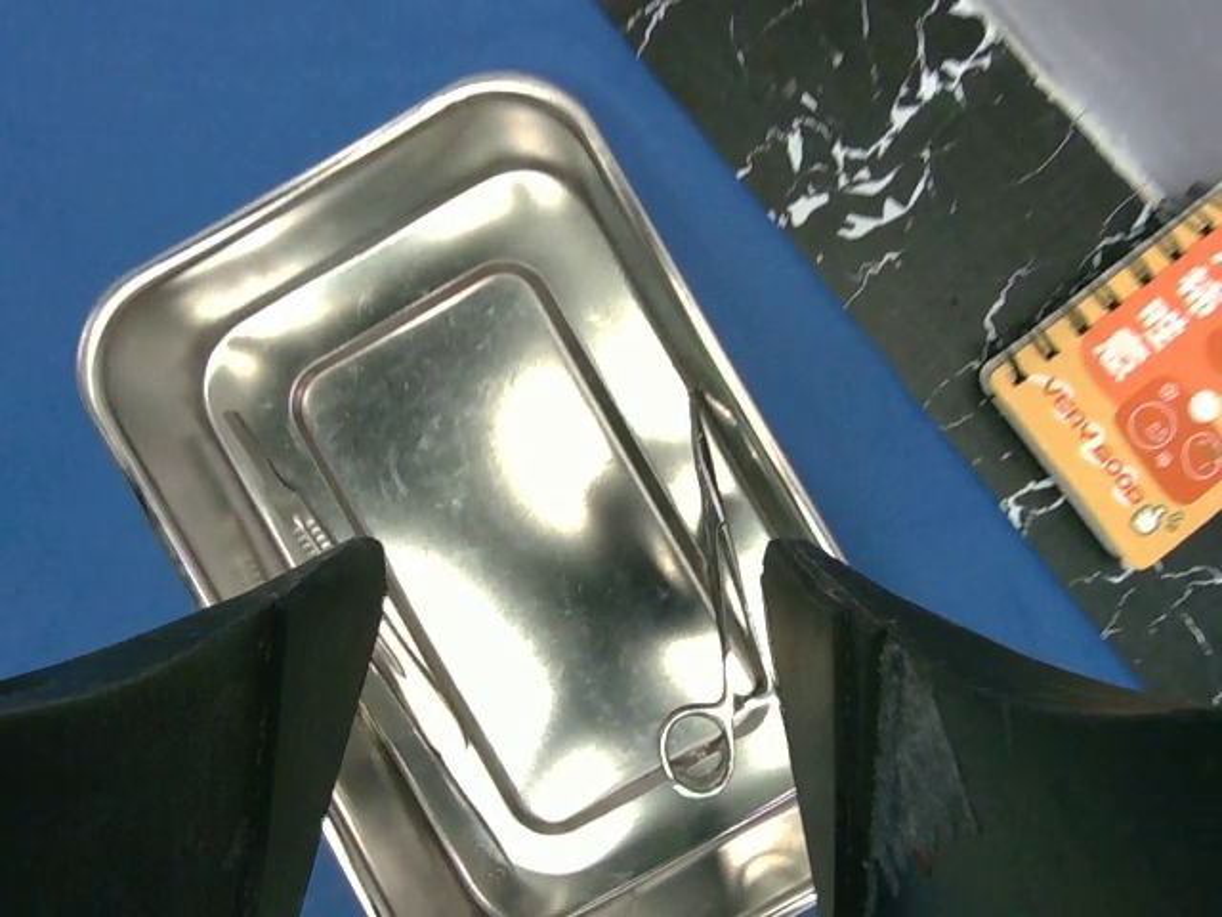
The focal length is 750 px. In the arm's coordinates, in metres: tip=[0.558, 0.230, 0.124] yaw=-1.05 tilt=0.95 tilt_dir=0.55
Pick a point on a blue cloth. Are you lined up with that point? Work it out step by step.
Blue cloth: pixel (149, 115)
Going straight down, the gripper lands at: (593, 536)
Offset right in the picture ≈ -0.147 m
Offset up in the picture ≈ 0.141 m
Picture right, in the arm's axes = (cos(yaw), sin(yaw)) = (cos(-1.05), sin(-1.05)) = (0.498, -0.867)
Picture up, in the arm's axes = (-sin(yaw), cos(yaw)) = (0.867, 0.498)
Move = offset right × picture right + offset up × picture up = -0.147 × (0.498, -0.867) + 0.141 × (0.867, 0.498) = (0.049, 0.198) m
Target = tip + move = (0.558, 0.230) + (0.049, 0.198) = (0.607, 0.428) m
Length of the move = √(0.049² + 0.198²) = 0.204 m
Lined up (within 0.02 m)? 0.204 ≥ 0.02, so no
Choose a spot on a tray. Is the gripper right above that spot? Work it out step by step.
Tray: pixel (440, 352)
Going straight down, the gripper lands at: (593, 536)
Offset right in the picture ≈ -0.049 m
Offset up in the picture ≈ 0.061 m
Picture right, in the arm's axes = (cos(yaw), sin(yaw)) = (cos(-1.05), sin(-1.05)) = (0.498, -0.867)
Picture up, in the arm's axes = (-sin(yaw), cos(yaw)) = (0.867, 0.498)
Move = offset right × picture right + offset up × picture up = -0.049 × (0.498, -0.867) + 0.061 × (0.867, 0.498) = (0.028, 0.073) m
Target = tip + move = (0.558, 0.230) + (0.028, 0.073) = (0.586, 0.303) m
Length of the move = √(0.028² + 0.073²) = 0.078 m
Lined up (within 0.02 m)? 0.078 ≥ 0.02, so no
